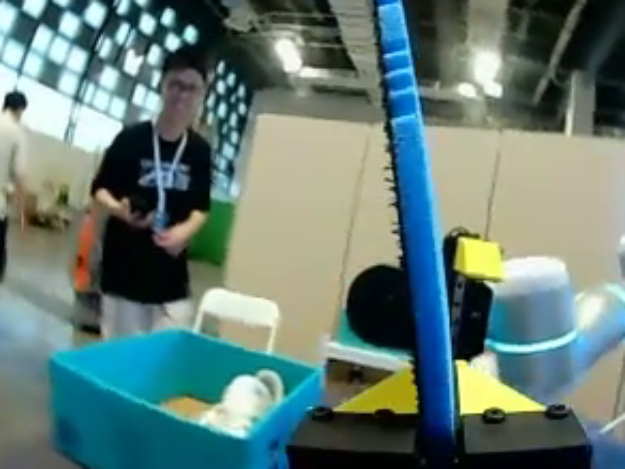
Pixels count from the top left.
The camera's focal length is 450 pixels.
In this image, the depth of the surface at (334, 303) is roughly 104.8 in.
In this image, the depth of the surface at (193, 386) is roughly 33.9 in.
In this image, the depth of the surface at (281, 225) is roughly 112.5 in.
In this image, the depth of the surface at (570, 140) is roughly 79.2 in.
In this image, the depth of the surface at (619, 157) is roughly 72.9 in.
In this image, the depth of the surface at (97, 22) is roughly 221.7 in.
